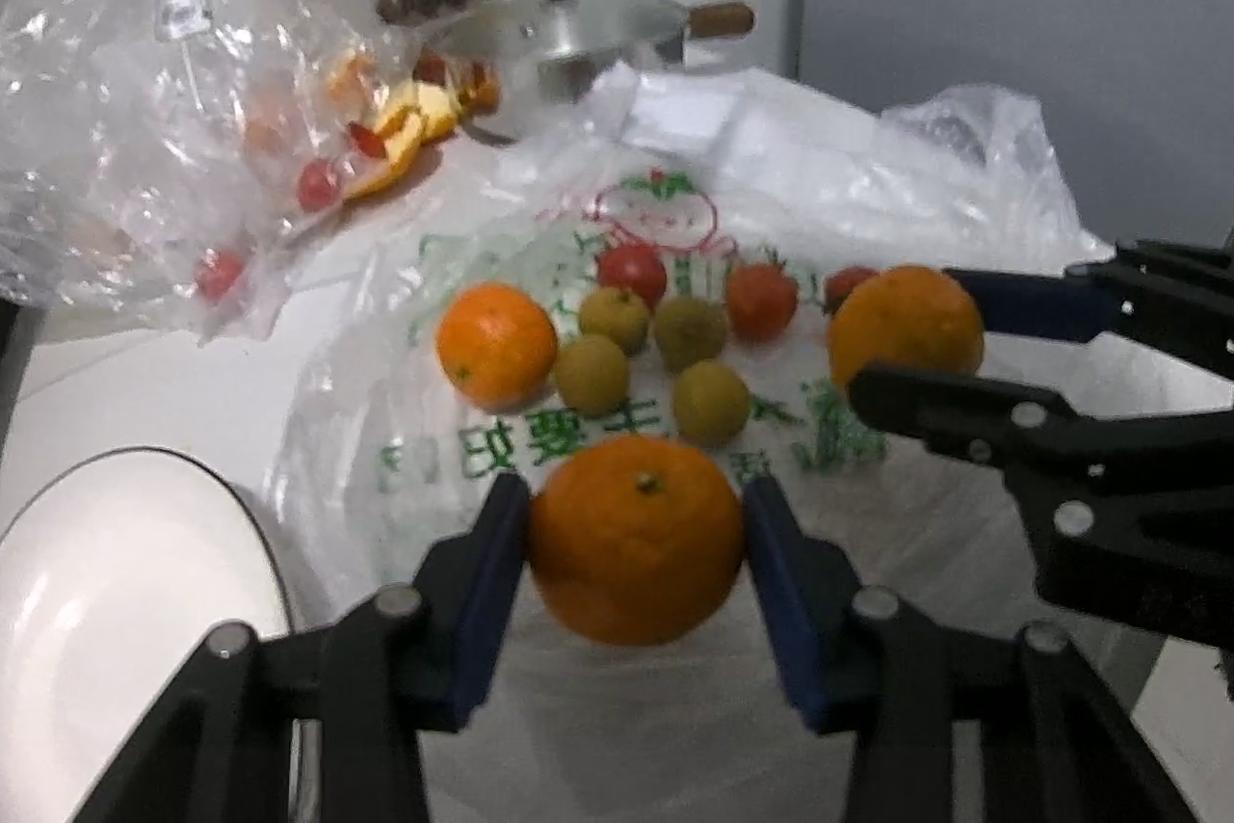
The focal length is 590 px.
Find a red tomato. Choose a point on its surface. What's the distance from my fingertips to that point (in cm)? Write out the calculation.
Where the fingertips would meet: pixel (628, 499), depth ≈ 13.1 cm
Red tomato: pixel (633, 267), depth ≈ 22.1 cm
Ahead = object depth - fingertip depth = 22.1 - 13.1 = 9.0 cm
Right of the fingertips ≈ 0.2 cm
Down from the fingertips ≈ -6.4 cm
Total distance = sqrt(ahead^2 + right^2 + down^2) = sqrt(9.0^2 + 0.2^2 + (-6.4)^2) = 11.0 cm
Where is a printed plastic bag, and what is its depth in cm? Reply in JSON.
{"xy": [633, 807], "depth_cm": 10.9}
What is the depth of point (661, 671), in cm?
13.6
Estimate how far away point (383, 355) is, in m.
0.197
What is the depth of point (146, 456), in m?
0.147
